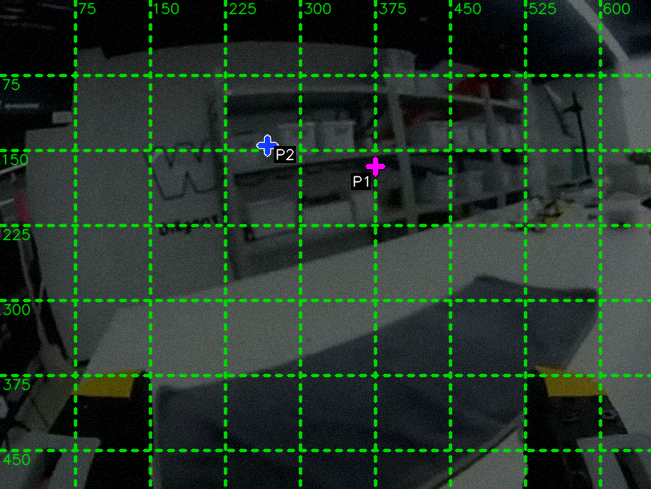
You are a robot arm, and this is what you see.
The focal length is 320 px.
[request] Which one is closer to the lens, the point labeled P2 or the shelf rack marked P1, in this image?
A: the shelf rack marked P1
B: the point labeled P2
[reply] B
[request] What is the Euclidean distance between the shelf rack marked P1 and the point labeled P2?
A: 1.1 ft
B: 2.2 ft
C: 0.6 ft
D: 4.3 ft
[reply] D
